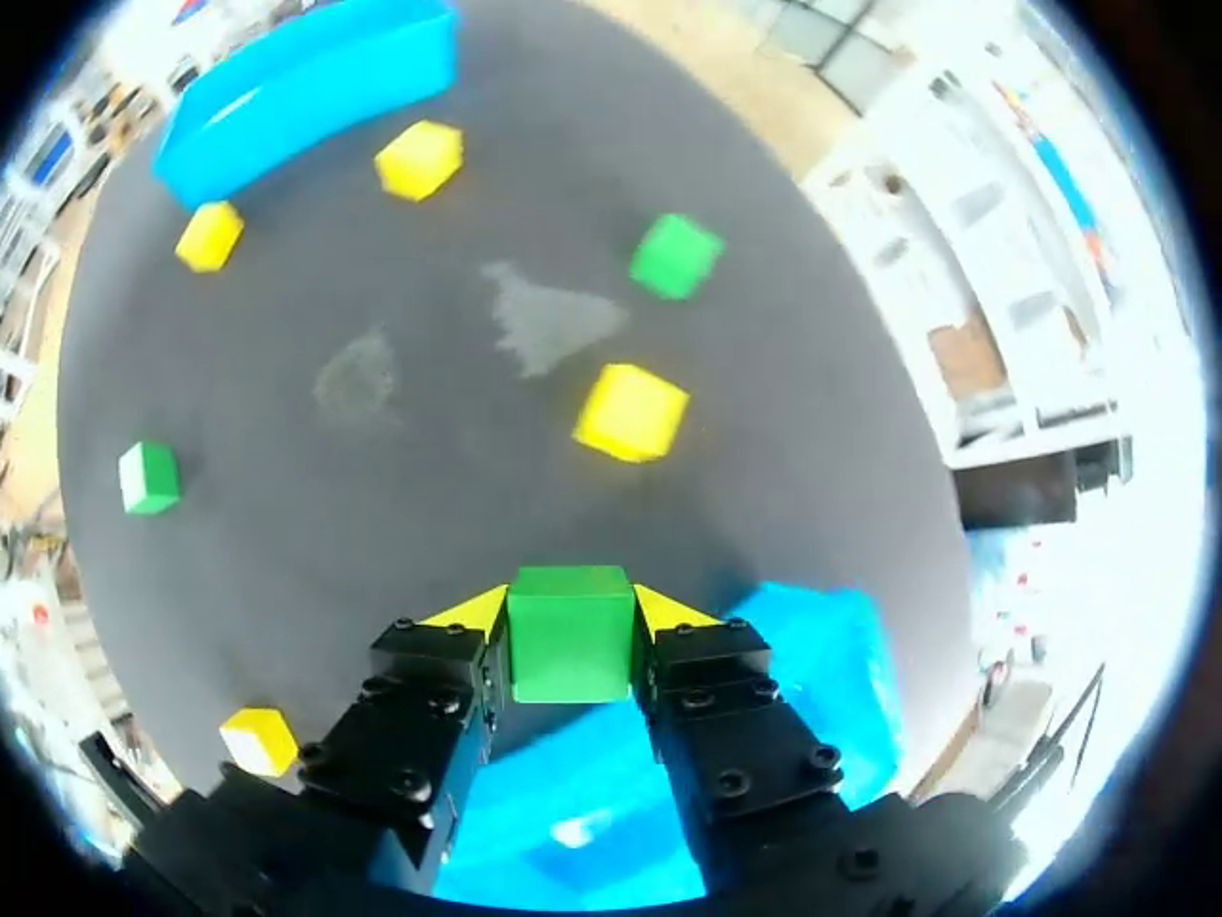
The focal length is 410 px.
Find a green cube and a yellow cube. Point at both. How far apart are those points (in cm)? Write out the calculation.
Green cube: pixel (569, 612), depth ≈ 9.4 cm
Yellow cube: pixel (631, 419), depth ≈ 16.0 cm
Offset across the image ≈ 5.6 cm
Depth offset = 16.0 - 9.4 = 6.6 cm
Total distance = √(offset across the image² + depth offset²) = √(5.6² + 6.6²) = 8.7 cm
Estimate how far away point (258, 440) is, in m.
0.158
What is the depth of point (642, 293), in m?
0.200
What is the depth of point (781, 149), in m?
1.229
